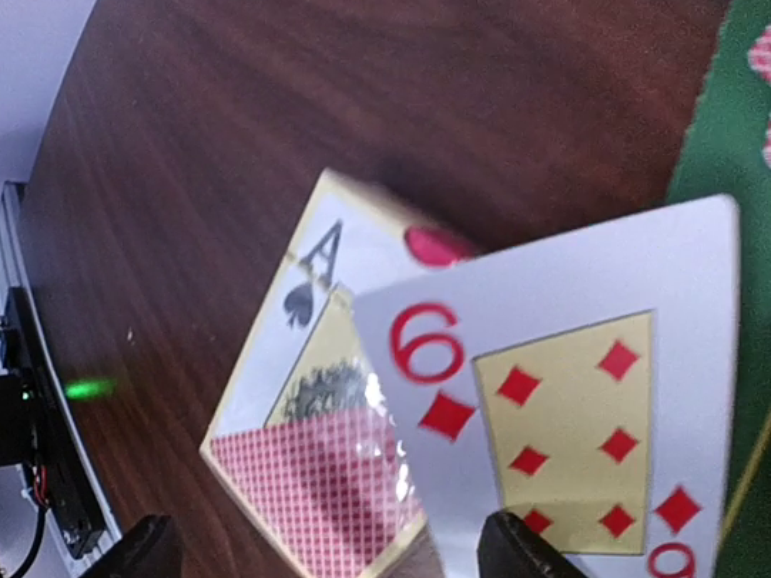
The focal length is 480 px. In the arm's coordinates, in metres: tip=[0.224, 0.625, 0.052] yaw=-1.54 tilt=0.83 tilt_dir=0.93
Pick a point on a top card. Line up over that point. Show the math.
Top card: at (557, 370)
Spot straight below the gripper: (359, 531)
Gap right in the image ≈ 0.043 m
Gap up in the image ≈ 0.039 m
Image right, in the arm's axes = (cos(yaw), sin(yaw)) = (cos(-1.54), sin(-1.54)) = (0.031, -1.000)
Image up, in the arm's axes = (-sin(yaw), cos(yaw)) = (1.000, 0.031)
Move = gap right · image right + gap up · image up = 0.043 · (0.031, -1.000) + 0.039 · (1.000, 0.031) = (0.040, -0.042) m
Target = tip + move = (0.224, 0.625) + (0.040, -0.042) = (0.264, 0.583) m
Length of the move = √(0.040² + (-0.042)²) = 0.058 m
Lined up to begin with (within 0.02 m)? 0.058 ≥ 0.02, so no
